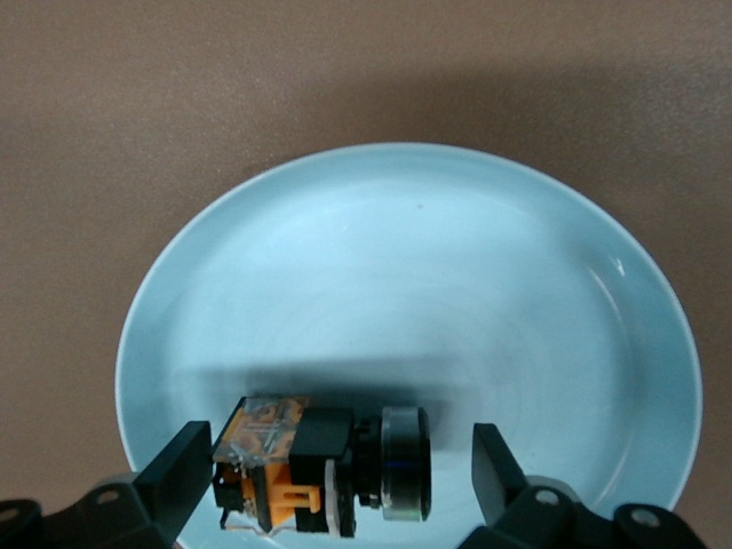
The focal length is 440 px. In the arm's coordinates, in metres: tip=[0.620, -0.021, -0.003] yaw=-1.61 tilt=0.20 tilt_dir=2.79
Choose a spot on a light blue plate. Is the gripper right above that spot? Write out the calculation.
Light blue plate: pixel (458, 287)
Where the gripper would land: (341, 446)
Offset right in the picture ~ 0.040 m
Offset up in the picture ~ 0.063 m
Picture right, in the arm's axes = (cos(yaw), sin(yaw)) = (cos(-1.61), sin(-1.61)) = (-0.039, -0.999)
Picture up, in the arm's axes = (-sin(yaw), cos(yaw)) = (0.999, -0.039)
Move = offset right * picture right + offset up * picture up = 0.040 * (-0.039, -0.999) + 0.063 * (0.999, -0.039) = (0.061, -0.042) m
Target = tip + move = (0.620, -0.021) + (0.061, -0.042) = (0.681, -0.063) m
Length of the move = sqrt(0.061**2 + (-0.042)**2) = 0.074 m
Lined up (within 0.02 m)? 0.074 >= 0.02, so no
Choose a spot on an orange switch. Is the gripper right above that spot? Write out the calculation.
Orange switch: pixel (315, 464)
Where the gripper would land: (341, 446)
Offset right in the picture ~ -0.003 m
Offset up in the picture ~ 0.018 m (as if seen from straight overhead; perspective puts the point's pixel below the landing spot)
Picture right, in the arm's axes = (cos(yaw), sin(yaw)) = (cos(-1.61), sin(-1.61)) = (-0.039, -0.999)
Picture up, in the arm's axes = (-sin(yaw), cos(yaw)) = (0.999, -0.039)
Move = offset right * picture right + offset up * picture up = -0.003 * (-0.039, -0.999) + 0.018 * (0.999, -0.039) = (0.018, 0.002) m
Target = tip + move = (0.620, -0.021) + (0.018, 0.002) = (0.638, -0.019) m
Length of the move = sqrt(0.018**2 + 0.002**2) = 0.018 m
Lined up (within 0.02 m)? 0.018 < 0.02, so yes
